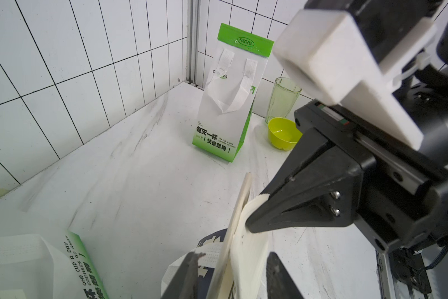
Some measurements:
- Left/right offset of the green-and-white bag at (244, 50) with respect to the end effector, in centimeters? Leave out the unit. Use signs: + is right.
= +3.4
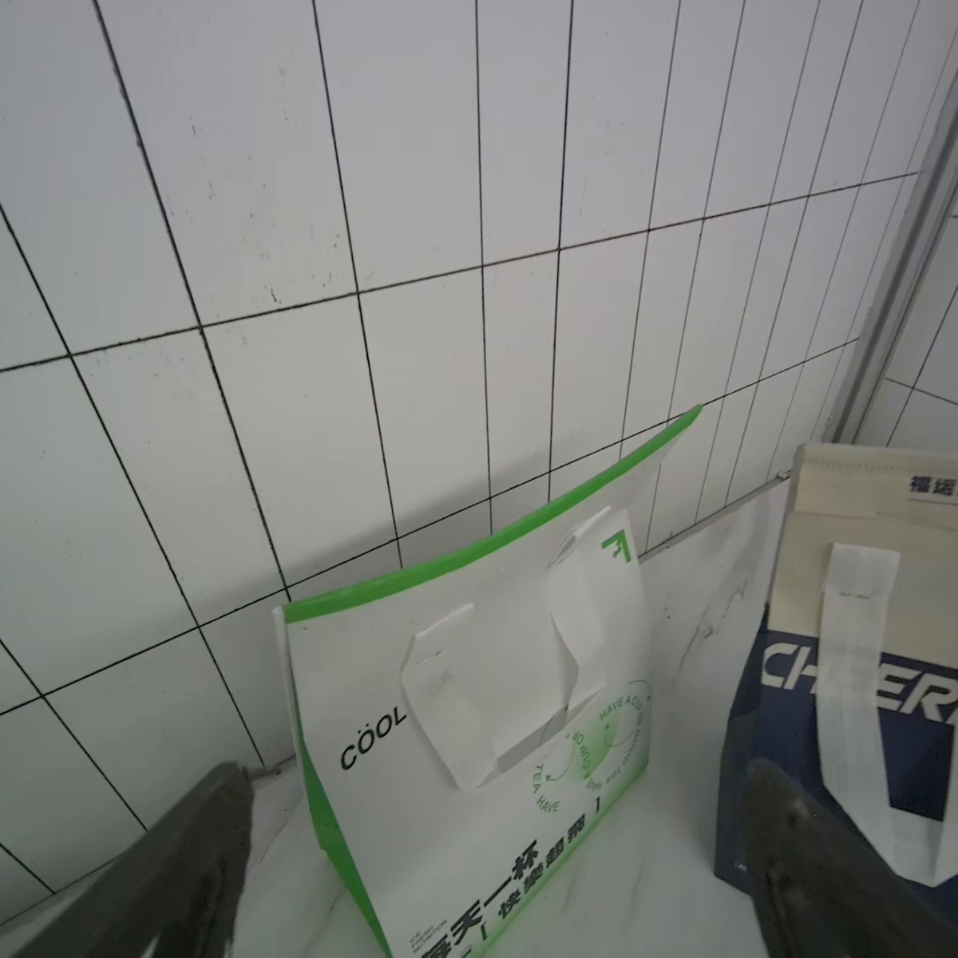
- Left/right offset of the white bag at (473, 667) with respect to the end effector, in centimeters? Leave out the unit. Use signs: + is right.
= -0.3
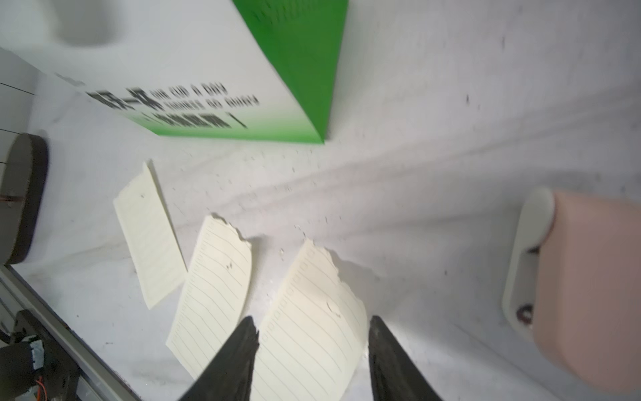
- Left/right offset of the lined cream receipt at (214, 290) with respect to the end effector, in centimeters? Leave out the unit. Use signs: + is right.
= -8.7
